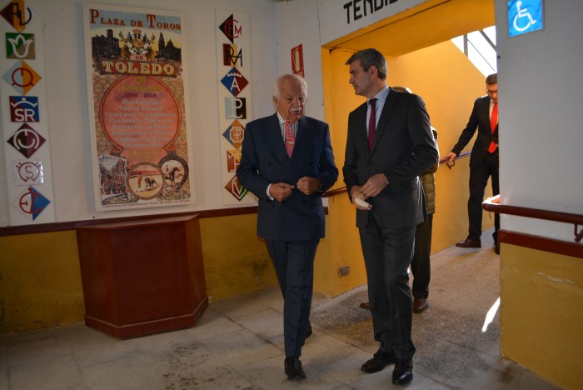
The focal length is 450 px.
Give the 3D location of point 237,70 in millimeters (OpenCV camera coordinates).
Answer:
(-570, -1321, 4754)

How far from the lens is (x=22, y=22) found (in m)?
3.86

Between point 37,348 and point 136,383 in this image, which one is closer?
point 136,383

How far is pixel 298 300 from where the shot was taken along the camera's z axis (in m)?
2.79

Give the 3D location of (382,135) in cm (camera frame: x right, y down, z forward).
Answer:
(55, -36, 268)

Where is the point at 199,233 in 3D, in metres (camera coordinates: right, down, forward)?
(-0.90, 0.38, 4.40)

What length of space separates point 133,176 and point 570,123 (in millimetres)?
3524

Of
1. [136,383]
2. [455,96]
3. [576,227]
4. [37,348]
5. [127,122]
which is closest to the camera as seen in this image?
[576,227]

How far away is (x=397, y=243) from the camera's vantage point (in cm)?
264

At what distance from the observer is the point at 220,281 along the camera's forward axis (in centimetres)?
467

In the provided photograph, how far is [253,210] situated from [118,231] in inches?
60.3

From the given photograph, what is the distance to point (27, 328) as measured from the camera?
396 cm

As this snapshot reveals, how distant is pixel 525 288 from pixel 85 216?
3.62 m

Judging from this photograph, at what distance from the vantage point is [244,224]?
4.82 meters

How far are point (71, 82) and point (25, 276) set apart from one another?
5.79 ft

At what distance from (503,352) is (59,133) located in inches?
155

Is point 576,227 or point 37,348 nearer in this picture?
point 576,227

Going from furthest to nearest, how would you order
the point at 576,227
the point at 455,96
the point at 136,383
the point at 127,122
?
the point at 455,96, the point at 127,122, the point at 136,383, the point at 576,227

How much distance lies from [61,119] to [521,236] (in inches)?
150

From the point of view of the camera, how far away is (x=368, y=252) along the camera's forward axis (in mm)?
2809

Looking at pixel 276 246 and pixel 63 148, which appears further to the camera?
pixel 63 148

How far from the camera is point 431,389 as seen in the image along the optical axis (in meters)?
2.56

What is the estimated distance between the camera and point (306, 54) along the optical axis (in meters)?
4.52
